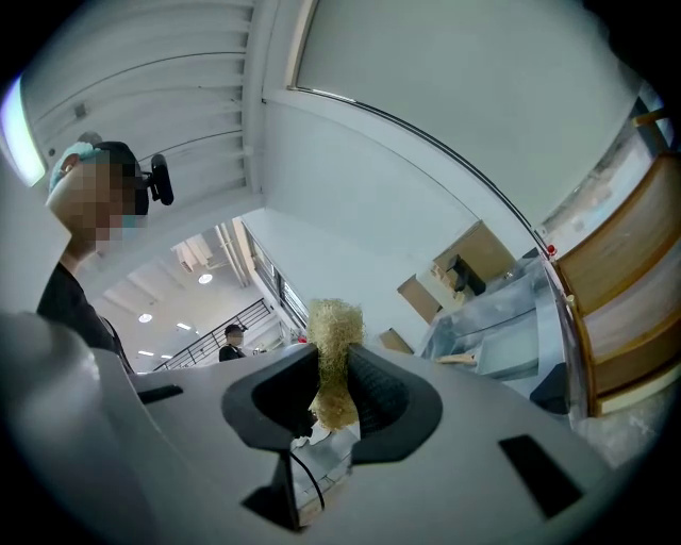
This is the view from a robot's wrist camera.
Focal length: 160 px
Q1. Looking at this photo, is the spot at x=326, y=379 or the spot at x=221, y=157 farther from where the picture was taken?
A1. the spot at x=221, y=157

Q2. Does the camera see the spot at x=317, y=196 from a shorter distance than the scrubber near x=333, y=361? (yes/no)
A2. no

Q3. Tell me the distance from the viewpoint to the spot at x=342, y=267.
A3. about 52.3 in

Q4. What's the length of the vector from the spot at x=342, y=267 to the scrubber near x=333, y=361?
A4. about 48.5 in

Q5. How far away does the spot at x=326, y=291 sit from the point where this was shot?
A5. about 69.3 in

